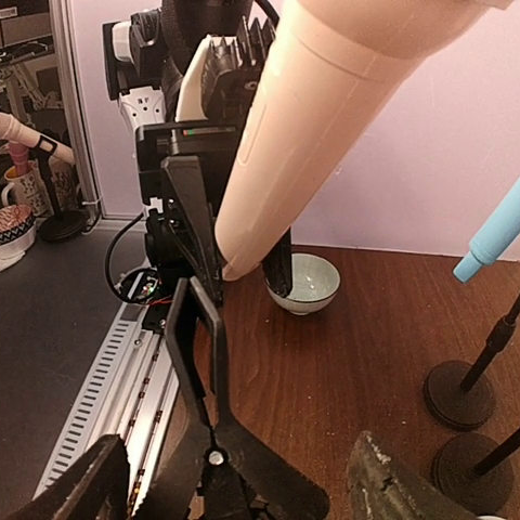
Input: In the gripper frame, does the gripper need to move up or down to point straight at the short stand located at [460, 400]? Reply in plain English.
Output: In the gripper's frame, the vertical direction toward the short stand located at [460, 400] is down.
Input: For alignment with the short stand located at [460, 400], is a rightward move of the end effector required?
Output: Yes
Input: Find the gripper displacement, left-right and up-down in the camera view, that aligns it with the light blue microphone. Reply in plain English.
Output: You'd go 24.6 cm to the right and 2.8 cm up.
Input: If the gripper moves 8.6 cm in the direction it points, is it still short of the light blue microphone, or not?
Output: Yes
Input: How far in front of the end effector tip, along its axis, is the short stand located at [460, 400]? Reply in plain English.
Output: It's 21.7 cm.
